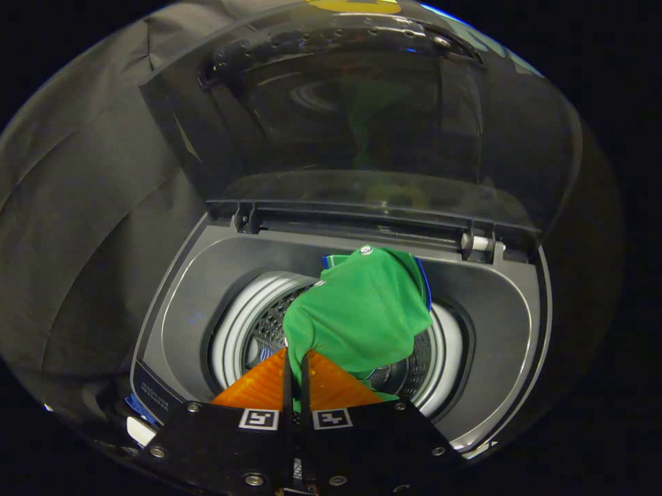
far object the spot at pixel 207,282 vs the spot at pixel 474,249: the spot at pixel 207,282
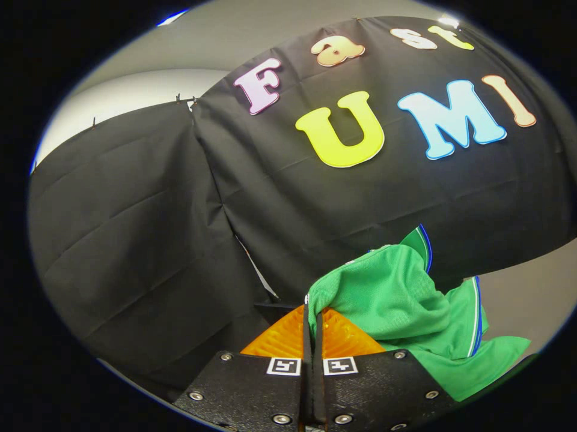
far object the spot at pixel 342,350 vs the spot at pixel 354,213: the spot at pixel 354,213
